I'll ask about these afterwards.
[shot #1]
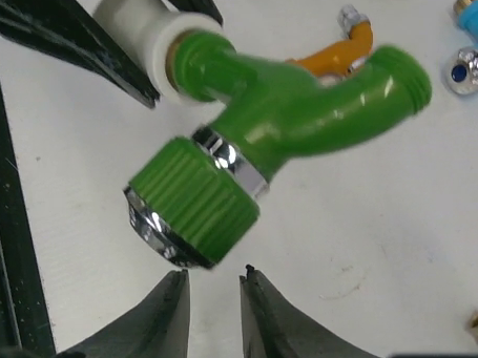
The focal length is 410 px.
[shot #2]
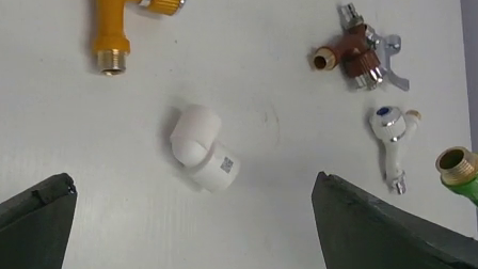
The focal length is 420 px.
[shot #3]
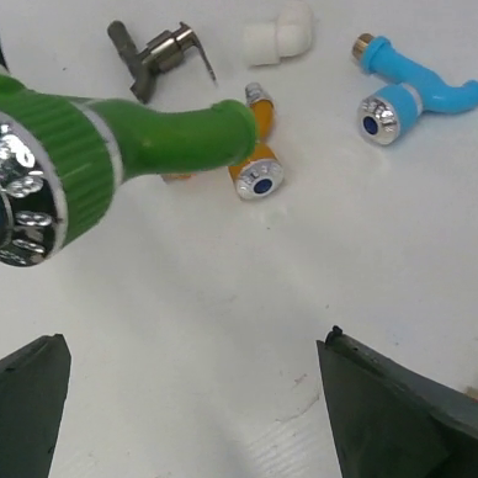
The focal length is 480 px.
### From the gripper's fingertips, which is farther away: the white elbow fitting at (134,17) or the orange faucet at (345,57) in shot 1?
The orange faucet.

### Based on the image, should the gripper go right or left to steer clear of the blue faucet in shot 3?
Left.

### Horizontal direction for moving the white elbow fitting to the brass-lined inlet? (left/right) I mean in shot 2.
Right.

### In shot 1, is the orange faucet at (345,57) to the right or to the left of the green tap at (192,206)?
Right.

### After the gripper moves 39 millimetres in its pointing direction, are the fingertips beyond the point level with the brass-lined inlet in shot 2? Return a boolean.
False

